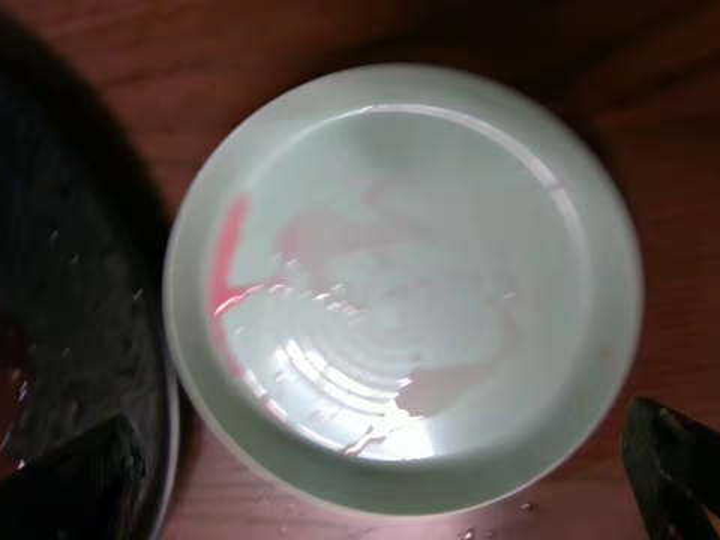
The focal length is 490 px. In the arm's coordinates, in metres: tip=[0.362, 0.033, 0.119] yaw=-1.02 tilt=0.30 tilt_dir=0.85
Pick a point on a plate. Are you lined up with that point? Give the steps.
Plate: pixel (404, 279)
Going straight down, the gripper lands at: (393, 306)
Offset right in the picture ≈ 0.004 m
Offset up in the picture ≈ 0.013 m
Picture right, in the arm's axes = (cos(yaw), sin(yaw)) = (cos(-1.02), sin(-1.02)) = (0.523, -0.852)
Picture up, in the arm's axes = (-sin(yaw), cos(yaw)) = (0.852, 0.523)
Move = offset right × picture right + offset up × picture up = 0.004 × (0.523, -0.852) + 0.013 × (0.852, 0.523) = (0.013, 0.003) m
New position = tip + move = (0.362, 0.033) + (0.013, 0.003) = (0.375, 0.036) m
Length of the move = √(0.013² + 0.003²) = 0.013 m
Lined up (within 0.02 m)? 0.013 < 0.02, so yes
